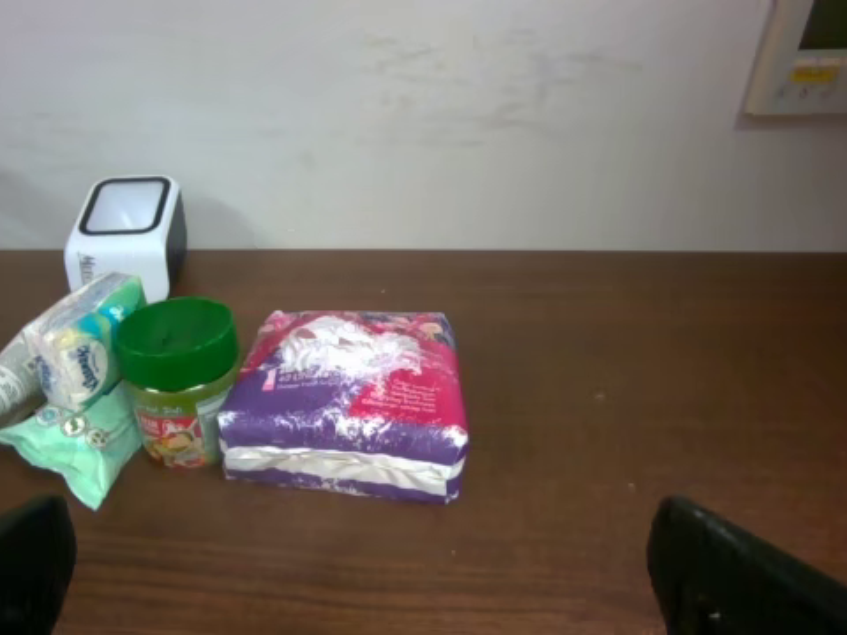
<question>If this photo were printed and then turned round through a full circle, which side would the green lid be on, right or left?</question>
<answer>left</answer>
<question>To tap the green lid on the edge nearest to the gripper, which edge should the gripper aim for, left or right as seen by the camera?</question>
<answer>right</answer>
